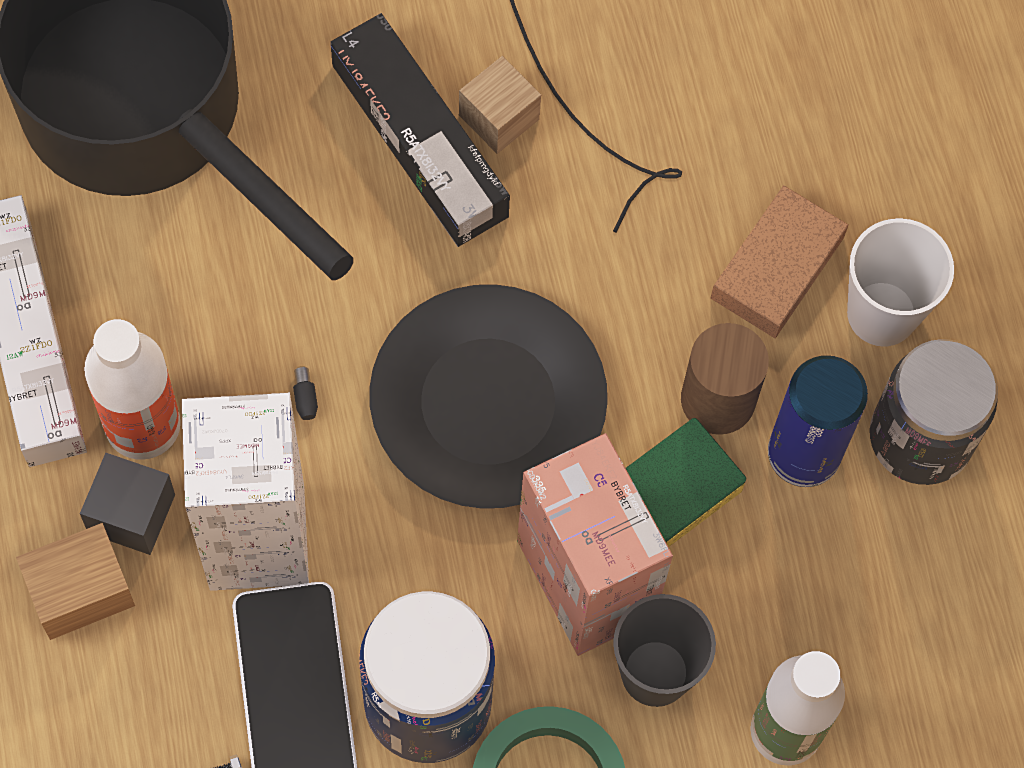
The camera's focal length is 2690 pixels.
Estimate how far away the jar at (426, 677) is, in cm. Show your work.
True size ≈ 8.5 cm
Edge pixels: (361, 677), (493, 677)
Apparent size = 493 - 361 = 132 px
Distance from the camera = focal length × true size / apparent size = 2690 × 8.5 / 132 = 173.2 cm
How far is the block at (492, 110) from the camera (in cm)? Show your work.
True size ≈ 5.6 cm
Edge pixels: (473, 129), (525, 79)
Apparent size = √((525 - 473)² + (129 - 79)²) = 72 px
Distance from the camera = focal length × true size / apparent size = 2690 × 5.6 / 72 = 209.2 cm
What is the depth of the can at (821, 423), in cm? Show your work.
True size ≈ 5.1 cm
Edge pixels: (781, 406), (851, 436)
Apparent size = √((851 - 781)² + (436 - 406)²) = 76 px
Distance from the camera = focal length × true size / apparent size = 2690 × 5.1 / 76 = 180.5 cm
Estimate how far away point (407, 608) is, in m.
1.743
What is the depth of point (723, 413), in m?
1.895
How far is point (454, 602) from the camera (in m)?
1.745
